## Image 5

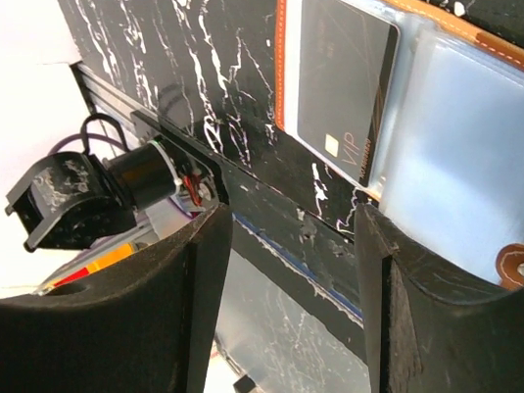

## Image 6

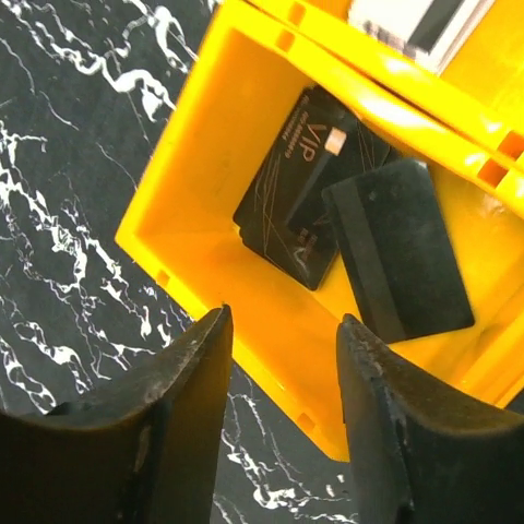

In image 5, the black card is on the right.
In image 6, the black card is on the right.
